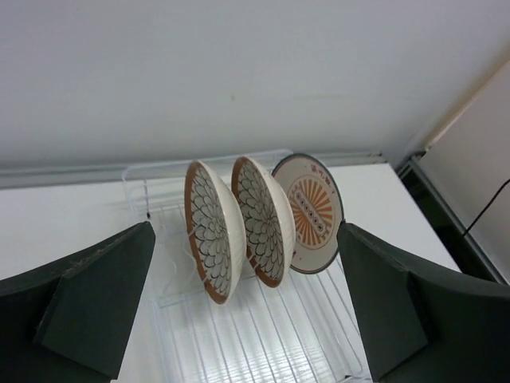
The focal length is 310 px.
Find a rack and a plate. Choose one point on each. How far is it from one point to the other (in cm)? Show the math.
Rack: pixel (292, 331), depth ≈ 50.8 cm
Plate: pixel (307, 183), depth ≈ 50.8 cm
Difference across the image ≈ 24.3 cm
Depth difference = 50.8 − 50.8 = 0.0 cm
Straight-line distance = √(difference across the image² + depth difference²) = √(24.3² + 0.0²) = 24.3 cm
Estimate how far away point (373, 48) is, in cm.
61.4
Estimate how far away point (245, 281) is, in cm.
54.0
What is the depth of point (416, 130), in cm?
91.0
